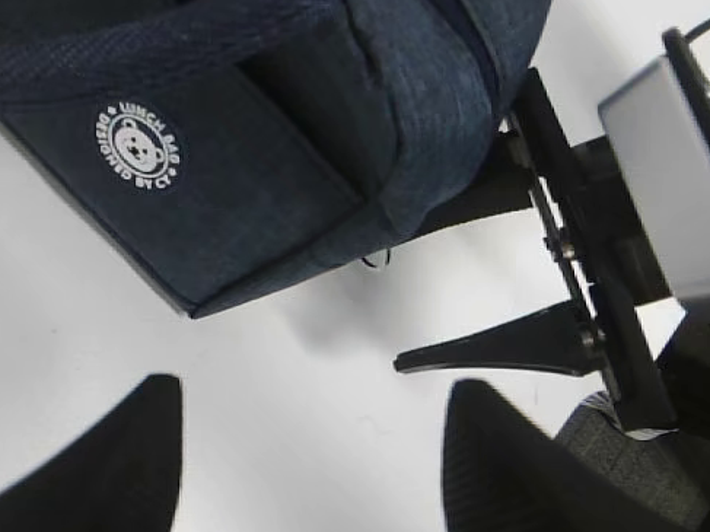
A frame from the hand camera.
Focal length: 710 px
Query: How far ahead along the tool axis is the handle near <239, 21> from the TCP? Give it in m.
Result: 0.057 m
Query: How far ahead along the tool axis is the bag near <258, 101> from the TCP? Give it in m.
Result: 0.108 m
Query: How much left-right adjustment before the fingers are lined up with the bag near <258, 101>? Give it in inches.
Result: 0.7 in to the left
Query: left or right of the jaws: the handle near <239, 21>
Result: Left
